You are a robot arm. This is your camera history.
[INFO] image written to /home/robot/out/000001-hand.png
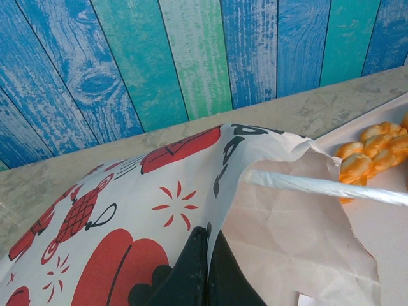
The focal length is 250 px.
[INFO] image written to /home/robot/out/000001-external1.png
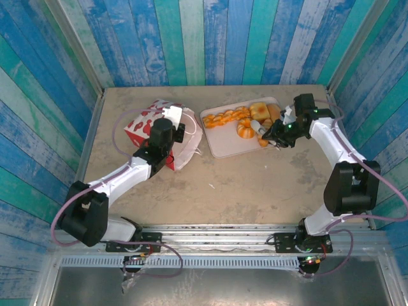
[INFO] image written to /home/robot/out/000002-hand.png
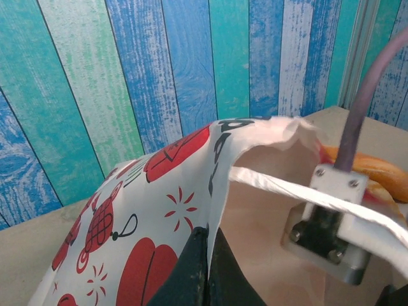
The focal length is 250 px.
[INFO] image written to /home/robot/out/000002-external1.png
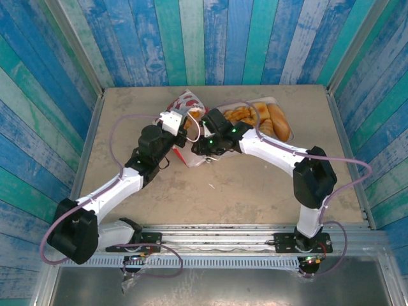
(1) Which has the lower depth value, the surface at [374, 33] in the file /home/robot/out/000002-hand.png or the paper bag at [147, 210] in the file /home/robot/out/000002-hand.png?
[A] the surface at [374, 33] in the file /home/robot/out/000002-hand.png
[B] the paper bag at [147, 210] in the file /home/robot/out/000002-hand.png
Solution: B
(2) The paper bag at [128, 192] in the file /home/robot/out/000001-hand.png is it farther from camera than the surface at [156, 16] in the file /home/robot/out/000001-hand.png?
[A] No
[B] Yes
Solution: A
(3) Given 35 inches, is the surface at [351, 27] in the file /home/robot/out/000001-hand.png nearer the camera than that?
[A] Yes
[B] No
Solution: A
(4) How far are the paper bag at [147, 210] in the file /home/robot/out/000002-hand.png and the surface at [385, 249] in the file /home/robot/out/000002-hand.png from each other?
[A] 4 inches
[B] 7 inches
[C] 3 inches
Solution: A
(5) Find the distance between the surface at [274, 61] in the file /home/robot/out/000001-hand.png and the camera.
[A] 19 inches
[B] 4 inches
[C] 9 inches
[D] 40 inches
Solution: A
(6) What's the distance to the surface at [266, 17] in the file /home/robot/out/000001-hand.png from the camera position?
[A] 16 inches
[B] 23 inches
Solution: A
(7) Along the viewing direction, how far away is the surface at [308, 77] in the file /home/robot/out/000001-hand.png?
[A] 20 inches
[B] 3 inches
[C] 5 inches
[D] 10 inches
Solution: A
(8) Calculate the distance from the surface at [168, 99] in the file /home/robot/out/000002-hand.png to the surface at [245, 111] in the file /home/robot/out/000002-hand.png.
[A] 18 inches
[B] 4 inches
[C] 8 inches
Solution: C
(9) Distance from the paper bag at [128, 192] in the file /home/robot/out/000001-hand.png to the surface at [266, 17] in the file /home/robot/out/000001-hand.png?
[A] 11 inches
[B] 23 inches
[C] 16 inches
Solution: C
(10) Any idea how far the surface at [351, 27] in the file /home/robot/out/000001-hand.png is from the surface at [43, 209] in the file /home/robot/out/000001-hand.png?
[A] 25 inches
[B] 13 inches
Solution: A
